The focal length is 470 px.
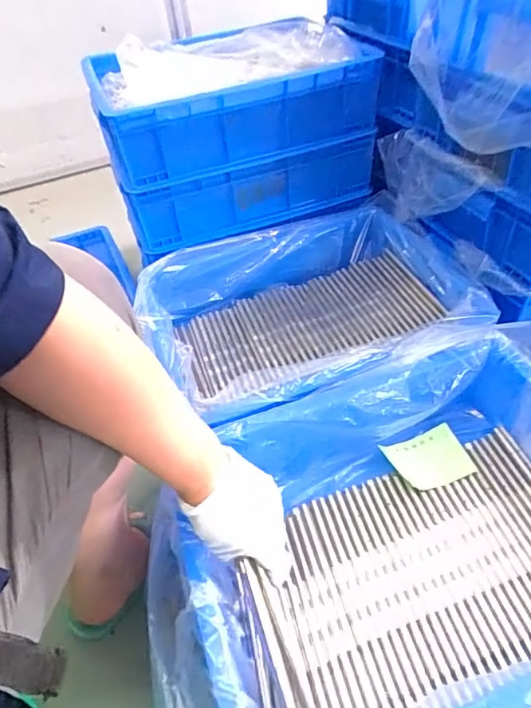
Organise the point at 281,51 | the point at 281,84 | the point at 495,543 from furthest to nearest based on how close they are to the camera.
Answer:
the point at 281,51 > the point at 281,84 > the point at 495,543

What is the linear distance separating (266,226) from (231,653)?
0.601m

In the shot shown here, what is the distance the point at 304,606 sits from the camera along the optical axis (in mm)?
452

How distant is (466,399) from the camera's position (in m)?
0.585

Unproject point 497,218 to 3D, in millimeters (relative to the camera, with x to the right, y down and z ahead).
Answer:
(297, -173, 602)

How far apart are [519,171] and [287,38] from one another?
42.5cm

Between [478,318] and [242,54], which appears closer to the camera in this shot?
[478,318]

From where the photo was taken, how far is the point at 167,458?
1.156 ft

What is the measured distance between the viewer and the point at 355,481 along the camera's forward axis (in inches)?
21.27

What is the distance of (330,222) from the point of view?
764 millimetres

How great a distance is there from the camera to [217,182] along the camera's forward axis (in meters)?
0.705

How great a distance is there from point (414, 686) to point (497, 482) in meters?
0.225

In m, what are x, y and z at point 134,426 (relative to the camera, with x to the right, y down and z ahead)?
(-0.091, 0.050, 0.325)

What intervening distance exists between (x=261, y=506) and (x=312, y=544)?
0.386 feet

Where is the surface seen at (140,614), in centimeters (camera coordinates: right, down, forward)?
(-15.3, 31.9, 57.7)

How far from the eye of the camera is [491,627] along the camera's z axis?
16.91 inches

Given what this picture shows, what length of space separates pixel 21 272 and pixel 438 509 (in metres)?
0.465

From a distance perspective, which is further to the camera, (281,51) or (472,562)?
(281,51)

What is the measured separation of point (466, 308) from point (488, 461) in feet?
0.608

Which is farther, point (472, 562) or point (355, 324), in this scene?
point (355, 324)

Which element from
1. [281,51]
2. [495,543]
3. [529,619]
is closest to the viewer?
[529,619]

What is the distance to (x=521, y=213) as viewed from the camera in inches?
22.37

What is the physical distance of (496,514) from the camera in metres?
0.497
